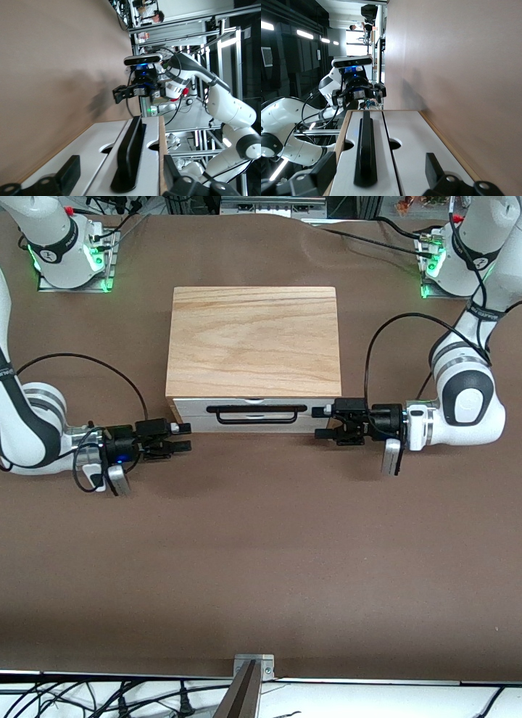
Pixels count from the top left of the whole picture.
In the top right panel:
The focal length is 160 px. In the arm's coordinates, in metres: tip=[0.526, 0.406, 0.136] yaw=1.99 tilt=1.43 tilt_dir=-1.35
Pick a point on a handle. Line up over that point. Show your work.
Handle: pixel (363, 151)
Spot straight below the gripper: (497, 149)
Error right in the picture ≈ -0.063 m
Error up in the picture ≈ -0.009 m
Picture right, in the arm's axes = (cos(yaw), sin(yaw)) = (cos(1.99), sin(1.99)) = (-0.407, 0.913)
Picture up, in the arm's axes = (-sin(yaw), cos(yaw)) = (-0.913, -0.407)
Move = error right × picture right + error up × picture up = -0.063 × (-0.407, 0.913) + (-0.009) × (-0.913, -0.407) = (0.034, -0.054) m
Goal = tip + move = (0.526, 0.406) + (0.034, -0.054) = (0.560, 0.352) m
Length of the move = √(0.034² + (-0.054)²) = 0.064 m
Lined up before moving (within 0.02 m)? 0.064 ≥ 0.02, so no
